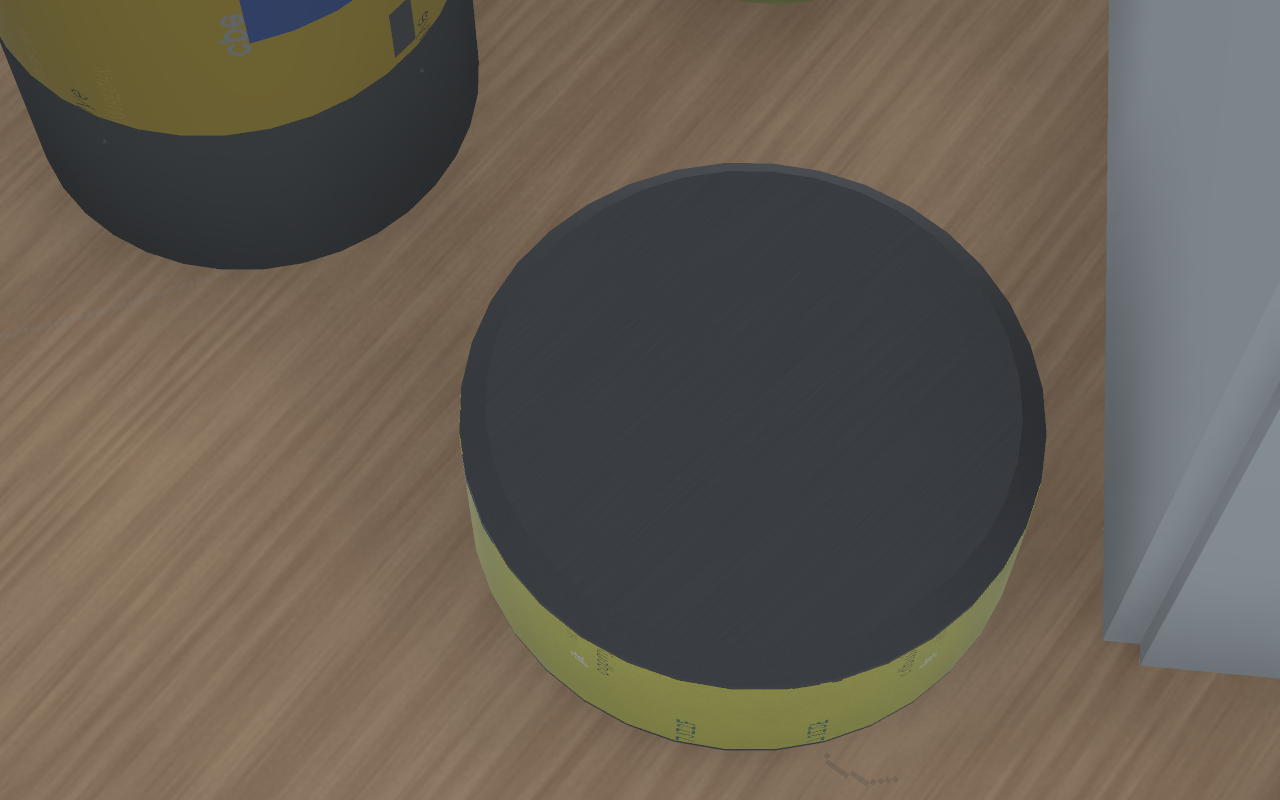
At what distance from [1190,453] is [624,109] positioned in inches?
5.34

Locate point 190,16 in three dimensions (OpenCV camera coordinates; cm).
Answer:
(-6.2, -5.3, 32.6)

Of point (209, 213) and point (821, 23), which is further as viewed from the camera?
point (821, 23)

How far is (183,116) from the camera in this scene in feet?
1.143

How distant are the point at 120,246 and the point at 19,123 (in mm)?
31

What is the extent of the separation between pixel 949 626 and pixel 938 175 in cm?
9.8

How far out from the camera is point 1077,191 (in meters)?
0.396

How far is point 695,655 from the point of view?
0.323 meters

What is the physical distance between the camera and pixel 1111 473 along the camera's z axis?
1.199 ft

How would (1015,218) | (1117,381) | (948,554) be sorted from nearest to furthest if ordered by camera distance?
1. (948,554)
2. (1117,381)
3. (1015,218)

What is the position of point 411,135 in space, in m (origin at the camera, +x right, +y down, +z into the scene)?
(-0.036, -0.042, 0.378)

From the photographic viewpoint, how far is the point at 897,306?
0.346 m

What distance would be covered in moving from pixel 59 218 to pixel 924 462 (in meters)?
0.154

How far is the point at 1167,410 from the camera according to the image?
32.3 cm

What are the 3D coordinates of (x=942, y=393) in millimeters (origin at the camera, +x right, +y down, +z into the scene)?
(43, -1, 339)

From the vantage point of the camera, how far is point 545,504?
1.087 feet

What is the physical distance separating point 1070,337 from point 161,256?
0.490ft

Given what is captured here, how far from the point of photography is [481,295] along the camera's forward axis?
38.7 centimetres

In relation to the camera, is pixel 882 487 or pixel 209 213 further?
pixel 209 213

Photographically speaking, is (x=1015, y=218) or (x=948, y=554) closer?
(x=948, y=554)

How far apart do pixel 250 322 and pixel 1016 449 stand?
0.128 metres

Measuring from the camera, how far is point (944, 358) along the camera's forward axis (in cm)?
34.2

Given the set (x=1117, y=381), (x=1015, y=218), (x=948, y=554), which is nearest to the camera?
(x=948, y=554)
